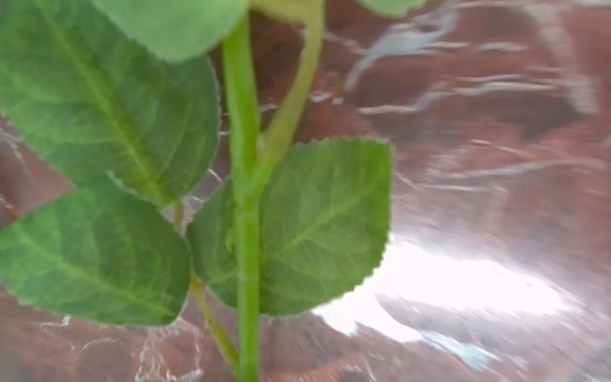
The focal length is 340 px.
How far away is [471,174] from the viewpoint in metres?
0.11

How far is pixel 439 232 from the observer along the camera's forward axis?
4.54 inches

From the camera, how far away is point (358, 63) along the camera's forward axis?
98 mm

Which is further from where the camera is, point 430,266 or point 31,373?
point 31,373

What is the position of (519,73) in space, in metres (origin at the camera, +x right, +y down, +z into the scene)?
(0.054, -0.028, 0.100)

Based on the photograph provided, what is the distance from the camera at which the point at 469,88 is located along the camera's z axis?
10.1 cm

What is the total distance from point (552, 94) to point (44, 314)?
0.20 metres

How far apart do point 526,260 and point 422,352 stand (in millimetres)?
46

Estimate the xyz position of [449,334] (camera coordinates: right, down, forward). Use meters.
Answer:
(0.050, 0.048, 0.129)

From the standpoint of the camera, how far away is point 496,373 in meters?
0.13

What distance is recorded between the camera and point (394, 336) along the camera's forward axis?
13.0 cm

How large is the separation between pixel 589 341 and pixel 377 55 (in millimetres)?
114

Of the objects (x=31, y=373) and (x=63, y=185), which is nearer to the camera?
(x=63, y=185)

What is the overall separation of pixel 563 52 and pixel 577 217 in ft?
0.15

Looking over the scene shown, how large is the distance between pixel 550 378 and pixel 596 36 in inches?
4.18

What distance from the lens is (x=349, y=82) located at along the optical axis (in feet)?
0.33

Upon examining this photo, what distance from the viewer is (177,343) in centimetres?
13.4

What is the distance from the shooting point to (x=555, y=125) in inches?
4.11

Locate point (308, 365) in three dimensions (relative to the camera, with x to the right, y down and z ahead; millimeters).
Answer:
(0, 66, 136)

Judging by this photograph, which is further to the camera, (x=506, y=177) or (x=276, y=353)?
(x=276, y=353)

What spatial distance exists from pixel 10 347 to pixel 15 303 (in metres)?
0.03
